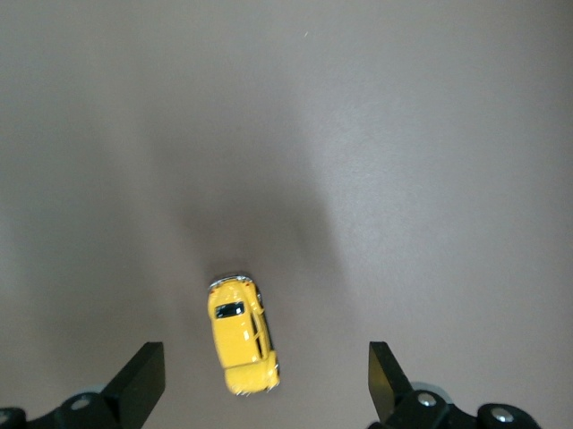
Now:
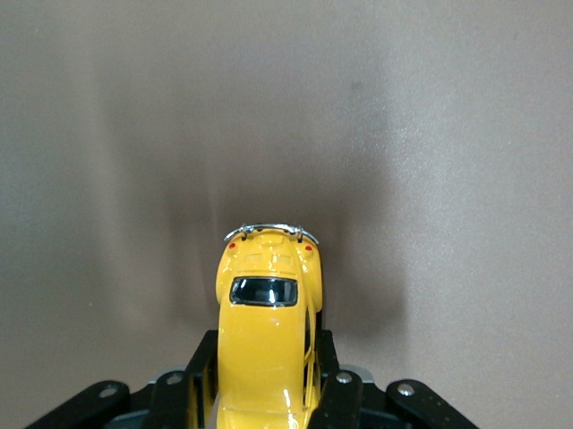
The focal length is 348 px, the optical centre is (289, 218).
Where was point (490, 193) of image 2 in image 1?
[310, 166]
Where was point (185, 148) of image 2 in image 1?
[161, 173]
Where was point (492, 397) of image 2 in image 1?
[338, 266]
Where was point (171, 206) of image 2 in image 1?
[159, 203]
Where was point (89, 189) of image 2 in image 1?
[114, 203]
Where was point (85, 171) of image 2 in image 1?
[111, 194]
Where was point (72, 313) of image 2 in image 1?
[116, 273]
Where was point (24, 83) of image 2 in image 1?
[72, 156]
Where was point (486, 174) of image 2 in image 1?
[306, 157]
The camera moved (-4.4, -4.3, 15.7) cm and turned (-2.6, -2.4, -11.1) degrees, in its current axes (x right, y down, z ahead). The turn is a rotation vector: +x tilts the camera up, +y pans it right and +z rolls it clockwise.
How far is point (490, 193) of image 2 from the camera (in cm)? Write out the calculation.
In image 1: (310, 166)
Lens distortion: small
Corrected for the turn = (310, 166) rotated by (2.6, 2.4, 11.1) degrees = (336, 156)
Shift in x = 336 − 490 = -154 px
Pixels from centre = 336 − 289 = 47 px
Depth = (focal length × move right − pixels from centre × move ahead) ÷ shift = (348 × (-4.4) − 47 × 15.7) ÷ (-154) = (-1531.2 − 737.9) ÷ (-154) = -2269.1 ÷ (-154) = 14.7 cm
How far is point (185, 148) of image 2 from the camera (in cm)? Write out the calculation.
In image 1: (161, 173)
Lens distortion: small
Corrected for the turn = (161, 173) rotated by (2.6, 2.4, 11.1) degrees = (189, 135)
Shift in y = 135 − 148 = -13 px
Pixels from centre = 135 − 218 = -83 px
Depth = (focal length × move down − pixels from centre × move ahead) ÷ shift = (348 × (-4.3) − (-83) × 15.7) ÷ (-13) = (-1496.4 − (-1303.1)) ÷ (-13) = -193.3 ÷ (-13) = 14.9 cm
